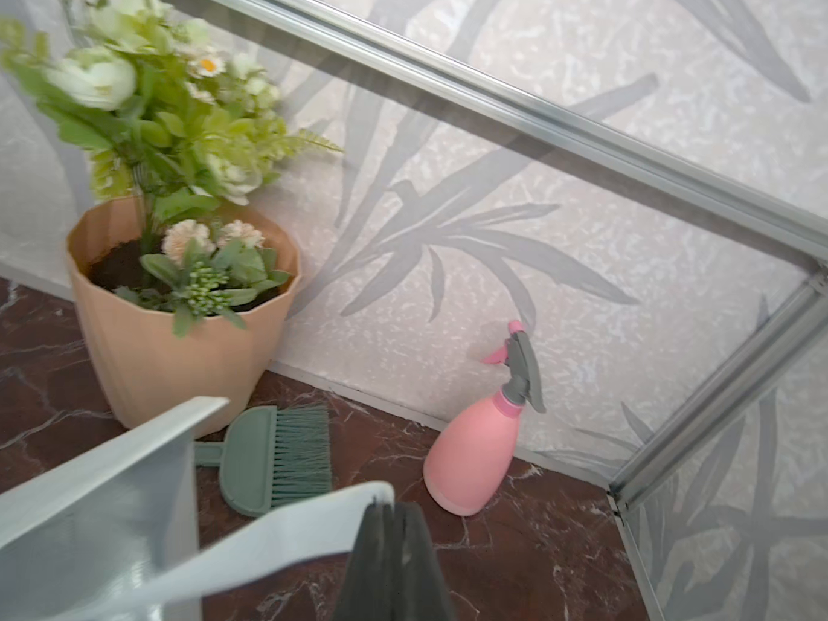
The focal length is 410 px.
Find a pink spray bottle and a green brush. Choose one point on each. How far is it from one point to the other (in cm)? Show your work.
Pink spray bottle: at (469, 459), depth ~ 43.9 cm
Green brush: at (272, 456), depth ~ 43.9 cm
Difference in the image plane ~ 21.3 cm
Depth difference = 43.9 - 43.9 = 0.0 cm
Total distance = sqrt(difference in the image plane**2 + depth difference**2) = sqrt(21.3**2 + 0.0**2) = 21.3 cm
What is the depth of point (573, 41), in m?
0.37
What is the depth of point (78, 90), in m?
0.27
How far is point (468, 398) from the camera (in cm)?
58.5
